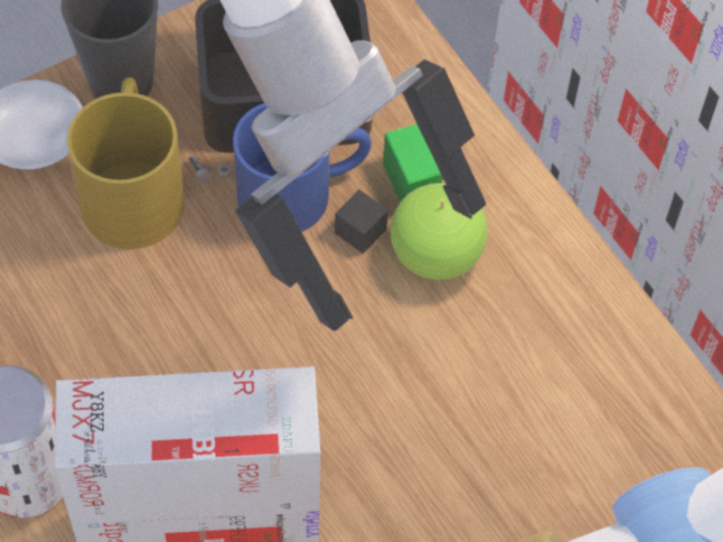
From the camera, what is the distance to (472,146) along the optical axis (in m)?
1.474

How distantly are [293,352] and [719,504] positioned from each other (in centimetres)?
44.8

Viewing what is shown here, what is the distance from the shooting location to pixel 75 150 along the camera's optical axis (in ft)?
4.520

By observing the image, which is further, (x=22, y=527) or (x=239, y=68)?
(x=239, y=68)

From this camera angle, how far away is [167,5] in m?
2.465

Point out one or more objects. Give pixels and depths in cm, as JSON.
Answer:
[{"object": "cube", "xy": [361, 221], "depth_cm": 140.0}, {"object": "bowl", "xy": [35, 124], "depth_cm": 146.9}]

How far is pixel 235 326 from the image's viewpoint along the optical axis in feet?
4.542

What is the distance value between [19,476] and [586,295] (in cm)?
46.2

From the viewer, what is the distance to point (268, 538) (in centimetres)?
123.6

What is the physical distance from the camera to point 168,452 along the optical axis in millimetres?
1116

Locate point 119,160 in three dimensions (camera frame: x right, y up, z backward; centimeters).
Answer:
(-19.5, 8.9, -144.8)

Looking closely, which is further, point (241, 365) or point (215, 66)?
point (215, 66)

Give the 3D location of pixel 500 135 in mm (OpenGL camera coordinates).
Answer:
(115, 112, -1481)

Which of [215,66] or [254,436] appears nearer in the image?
[254,436]

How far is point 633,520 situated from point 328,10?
0.341 metres

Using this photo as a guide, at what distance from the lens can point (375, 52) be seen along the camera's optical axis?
1.050 m

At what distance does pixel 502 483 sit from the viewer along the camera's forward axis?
4.344 ft

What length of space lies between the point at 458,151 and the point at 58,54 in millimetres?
1402
